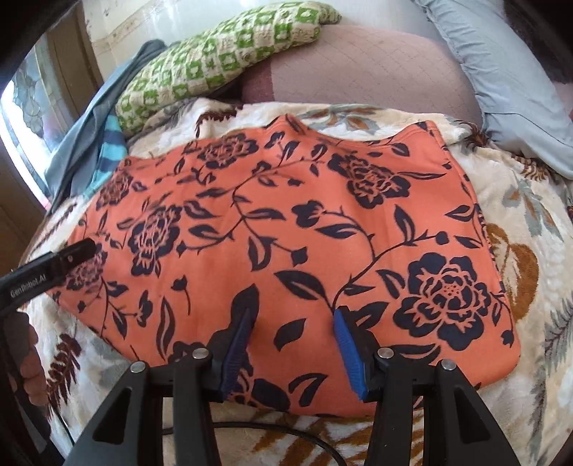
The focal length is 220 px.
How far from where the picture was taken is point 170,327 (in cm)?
12.5

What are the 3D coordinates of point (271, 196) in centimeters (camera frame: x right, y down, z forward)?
(-1.6, -4.6, 17.8)

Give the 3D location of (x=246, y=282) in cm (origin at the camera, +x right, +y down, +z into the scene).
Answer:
(-2.8, 1.9, 14.0)

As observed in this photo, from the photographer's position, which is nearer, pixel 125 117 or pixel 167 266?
pixel 167 266

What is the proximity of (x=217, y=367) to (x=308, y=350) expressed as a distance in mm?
60

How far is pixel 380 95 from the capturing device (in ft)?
1.092

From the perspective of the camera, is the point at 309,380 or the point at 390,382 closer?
the point at 390,382

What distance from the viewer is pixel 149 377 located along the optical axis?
61 mm

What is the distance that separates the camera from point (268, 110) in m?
0.346

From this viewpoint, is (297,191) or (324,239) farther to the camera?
(297,191)

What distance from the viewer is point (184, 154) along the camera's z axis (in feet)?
0.803

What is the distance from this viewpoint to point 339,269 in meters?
0.140

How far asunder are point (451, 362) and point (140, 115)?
63.1cm

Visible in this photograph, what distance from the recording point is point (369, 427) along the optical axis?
9.9cm

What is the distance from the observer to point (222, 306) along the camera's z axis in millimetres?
131

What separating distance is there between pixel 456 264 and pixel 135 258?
25.7 centimetres

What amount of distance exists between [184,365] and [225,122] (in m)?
0.413
